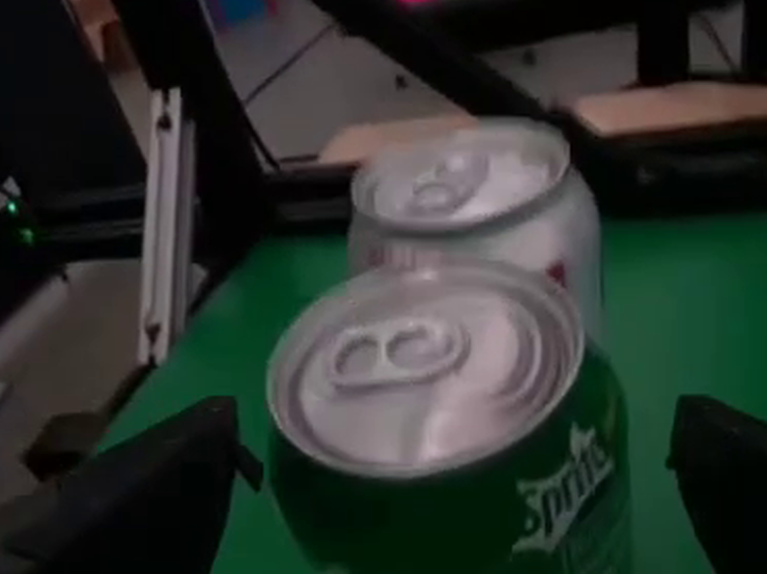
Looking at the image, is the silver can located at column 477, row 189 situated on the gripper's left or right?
right
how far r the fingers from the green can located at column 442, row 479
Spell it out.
two centimetres
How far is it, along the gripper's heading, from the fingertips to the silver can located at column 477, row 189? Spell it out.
seven centimetres
